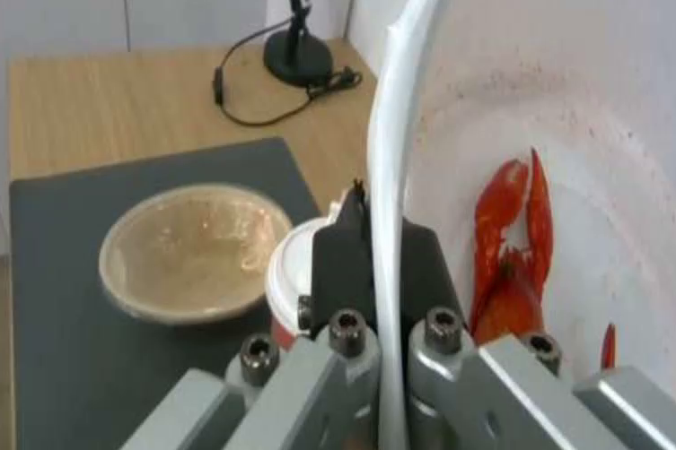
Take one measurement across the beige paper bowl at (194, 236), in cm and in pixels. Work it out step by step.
Actual size ~ 14.8 cm
Opposite edges: (194, 186), (194, 323)
Size in the image = 323 - 186 = 137 px
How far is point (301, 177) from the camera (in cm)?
70.9
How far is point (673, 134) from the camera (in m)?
0.17
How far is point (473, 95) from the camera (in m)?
0.17
